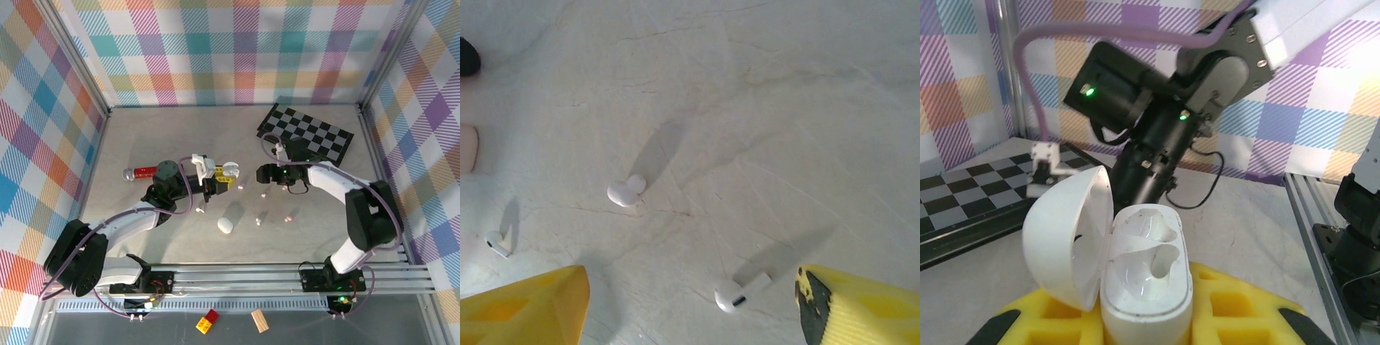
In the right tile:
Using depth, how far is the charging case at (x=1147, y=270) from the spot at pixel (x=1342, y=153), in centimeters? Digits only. 73.9
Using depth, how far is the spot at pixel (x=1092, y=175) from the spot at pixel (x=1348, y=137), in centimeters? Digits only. 73.3
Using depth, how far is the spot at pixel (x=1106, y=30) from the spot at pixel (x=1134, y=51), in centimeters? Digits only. 51.8
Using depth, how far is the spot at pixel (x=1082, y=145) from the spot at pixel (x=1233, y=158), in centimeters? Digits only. 42.0
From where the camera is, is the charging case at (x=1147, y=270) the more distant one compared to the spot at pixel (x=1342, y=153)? No.
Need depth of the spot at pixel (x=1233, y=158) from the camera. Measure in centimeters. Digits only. 71.8
